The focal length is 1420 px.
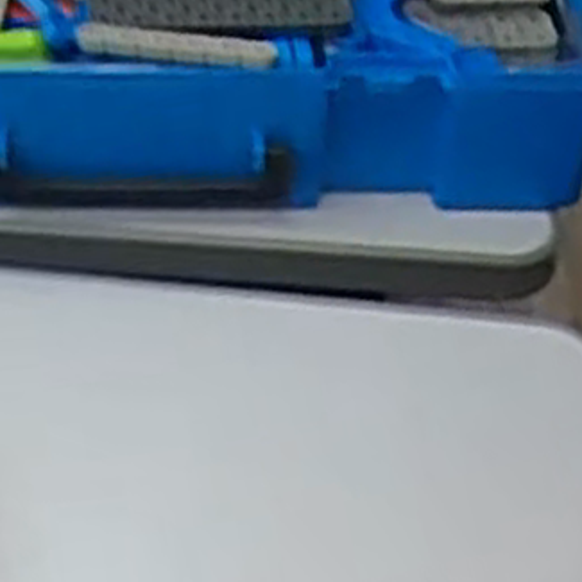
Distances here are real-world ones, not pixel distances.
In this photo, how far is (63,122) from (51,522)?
15.2 cm

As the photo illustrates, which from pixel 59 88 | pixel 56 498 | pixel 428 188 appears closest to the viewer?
pixel 56 498

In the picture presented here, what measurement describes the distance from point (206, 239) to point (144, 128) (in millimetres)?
53

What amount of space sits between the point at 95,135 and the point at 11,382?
0.100 meters

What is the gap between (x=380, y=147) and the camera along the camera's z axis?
0.548 meters

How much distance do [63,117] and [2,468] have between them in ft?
0.440

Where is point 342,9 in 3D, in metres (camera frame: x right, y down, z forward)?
(0.020, -0.108, 0.547)

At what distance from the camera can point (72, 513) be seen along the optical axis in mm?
463

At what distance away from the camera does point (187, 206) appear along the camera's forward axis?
0.551 m

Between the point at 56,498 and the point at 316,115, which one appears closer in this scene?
the point at 56,498

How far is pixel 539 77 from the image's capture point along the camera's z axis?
526 mm

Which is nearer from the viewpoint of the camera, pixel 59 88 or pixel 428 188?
pixel 59 88

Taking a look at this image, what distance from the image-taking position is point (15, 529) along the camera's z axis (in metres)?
0.453

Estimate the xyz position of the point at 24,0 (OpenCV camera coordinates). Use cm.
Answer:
(-10.4, -11.3, 54.6)

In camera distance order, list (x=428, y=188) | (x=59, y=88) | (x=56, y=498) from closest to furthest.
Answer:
(x=56, y=498) < (x=59, y=88) < (x=428, y=188)

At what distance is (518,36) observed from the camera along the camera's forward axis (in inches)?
22.25

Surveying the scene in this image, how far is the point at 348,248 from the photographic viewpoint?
55.2 centimetres

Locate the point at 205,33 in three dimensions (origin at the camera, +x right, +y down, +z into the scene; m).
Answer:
(-0.032, -0.096, 0.525)

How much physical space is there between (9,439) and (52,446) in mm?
15

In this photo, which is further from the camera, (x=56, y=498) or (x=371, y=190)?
(x=371, y=190)

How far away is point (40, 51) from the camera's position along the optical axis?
51.5 cm

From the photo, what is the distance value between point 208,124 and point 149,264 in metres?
0.061

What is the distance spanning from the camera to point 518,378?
0.513 meters
